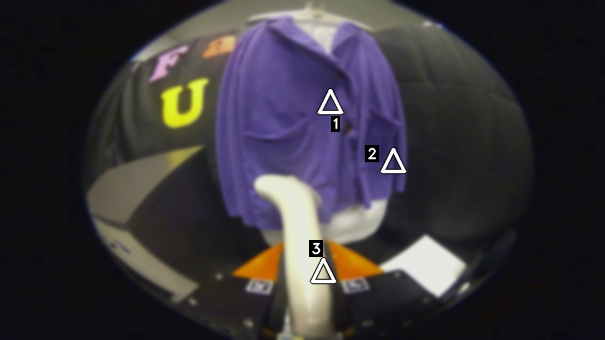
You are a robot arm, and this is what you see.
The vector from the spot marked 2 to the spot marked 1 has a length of 20.6cm.
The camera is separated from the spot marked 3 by 8.8cm.
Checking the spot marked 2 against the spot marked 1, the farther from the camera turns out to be the spot marked 2.
